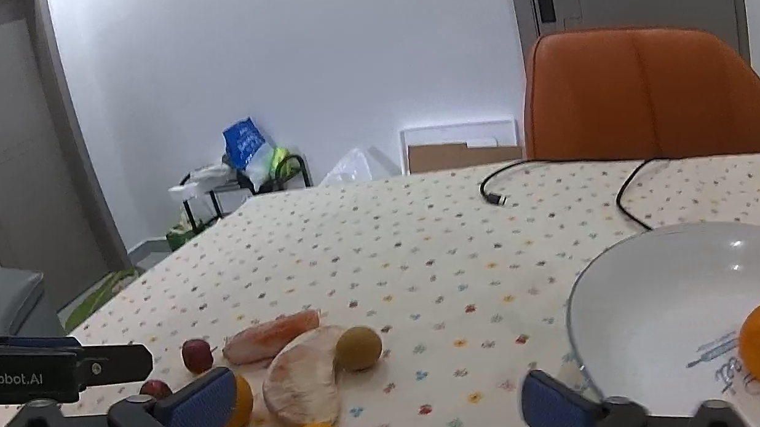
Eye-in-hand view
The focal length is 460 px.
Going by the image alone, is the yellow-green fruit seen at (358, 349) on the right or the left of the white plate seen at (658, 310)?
left

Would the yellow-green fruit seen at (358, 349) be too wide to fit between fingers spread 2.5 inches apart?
No

